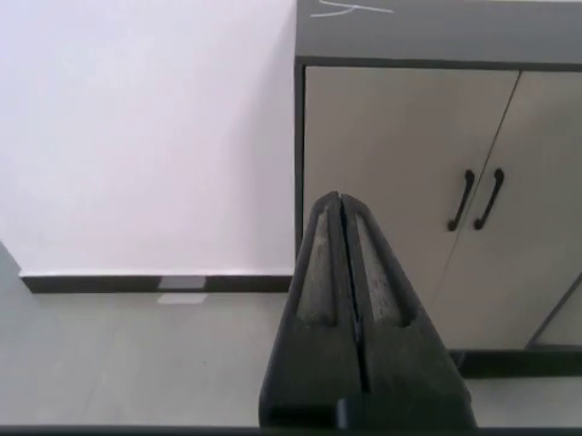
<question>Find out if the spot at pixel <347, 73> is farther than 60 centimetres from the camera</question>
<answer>no</answer>
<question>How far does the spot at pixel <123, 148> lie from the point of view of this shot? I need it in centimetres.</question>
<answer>Approximately 69.5 centimetres.</answer>
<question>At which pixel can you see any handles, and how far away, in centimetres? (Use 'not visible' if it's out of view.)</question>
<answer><490, 202>, 44.0 centimetres</answer>
